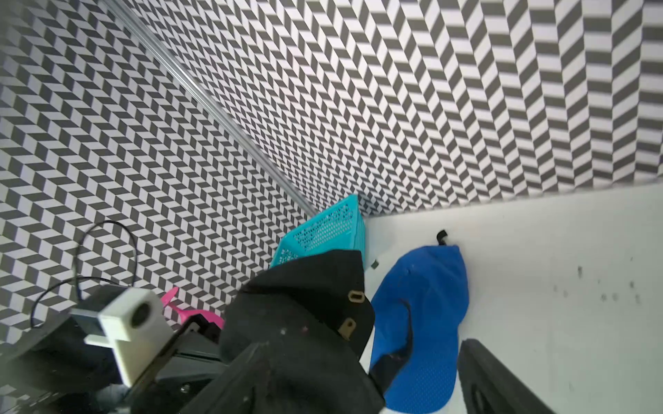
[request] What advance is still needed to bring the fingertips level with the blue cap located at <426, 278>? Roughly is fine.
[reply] approximately 28 centimeters
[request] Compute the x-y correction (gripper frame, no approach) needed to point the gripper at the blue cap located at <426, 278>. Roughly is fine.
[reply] right 16 centimeters, then down 21 centimeters
